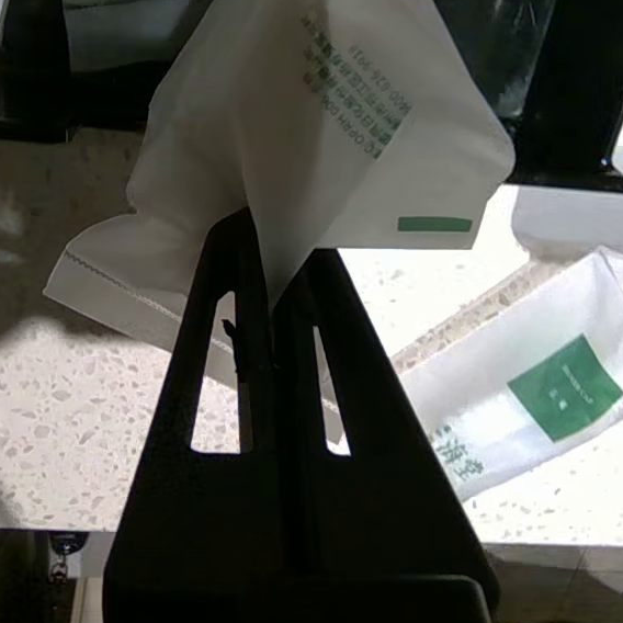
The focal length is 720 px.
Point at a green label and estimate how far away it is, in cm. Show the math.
Location: (569, 393)
Edges: (531, 415), (602, 367)
Size in pixels = √((602 − 531)² + (415 − 367)²) = 86 px
True size ≈ 2.7 cm
Depth = focal length × true size / size in pixels = 720 × 2.7 / 86 = 22.6 cm
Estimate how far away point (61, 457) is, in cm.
26.5
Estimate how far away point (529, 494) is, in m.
0.280
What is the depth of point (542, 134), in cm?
18.5
